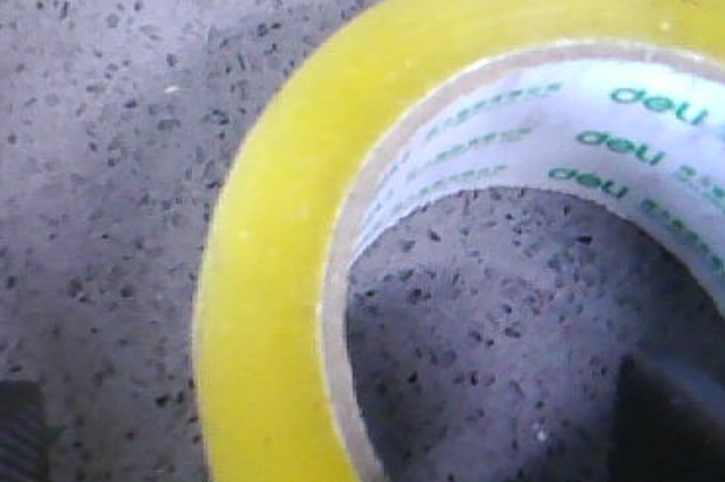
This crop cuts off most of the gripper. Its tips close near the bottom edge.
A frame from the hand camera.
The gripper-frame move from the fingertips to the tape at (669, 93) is 44 millimetres to the right, 38 millimetres up and 32 millimetres forward.
